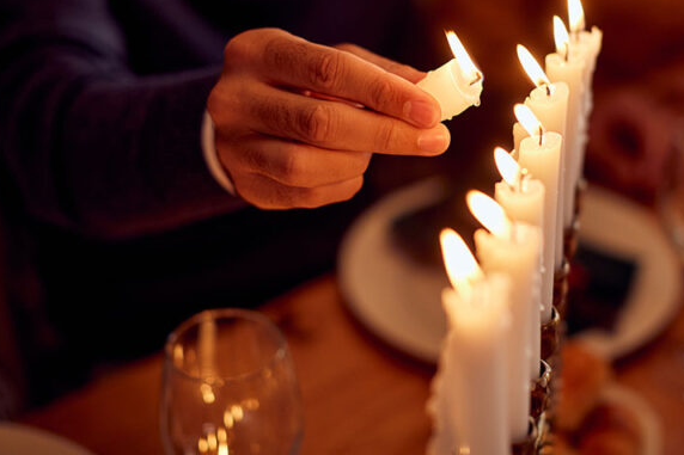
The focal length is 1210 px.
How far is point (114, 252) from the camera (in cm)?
121.2
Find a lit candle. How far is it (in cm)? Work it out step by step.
Location: (521, 297)
Opposite edges: (490, 197), (526, 434)
Span in pixels = sqrt((526 - 490)**2 + (434 - 197)**2) = 240 px
Actual span ~ 10.7 cm
Depth = focal length * actual span / span in pixels = 1210 * 10.7 / 240 = 53.9 cm
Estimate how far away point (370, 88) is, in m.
0.638
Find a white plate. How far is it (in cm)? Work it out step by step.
Location: (420, 287)
Opposite edges: (339, 275), (683, 272)
Span in pixels = sqrt((683 - 339)**2 + (275 - 272)**2) = 344 px
Actual span ~ 28.0 cm
Depth = focal length * actual span / span in pixels = 1210 * 28.0 / 344 = 98.5 cm
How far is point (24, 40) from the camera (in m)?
0.954
